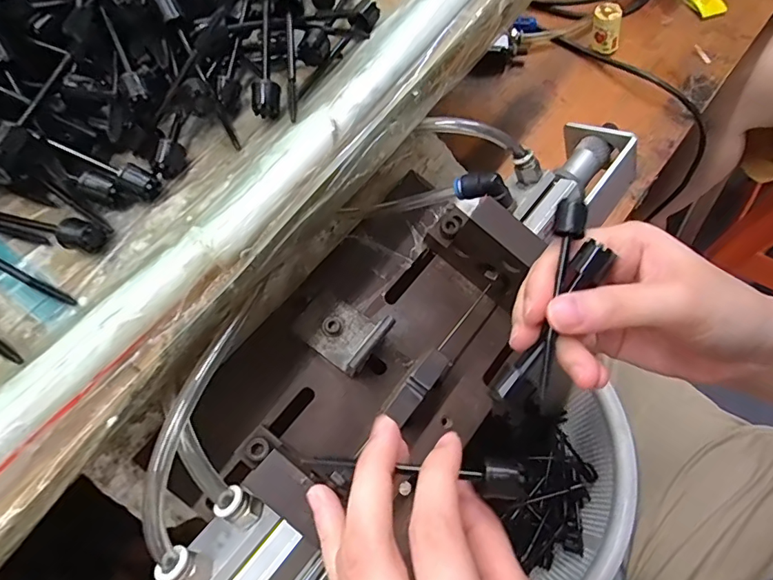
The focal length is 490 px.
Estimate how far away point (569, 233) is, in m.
0.216
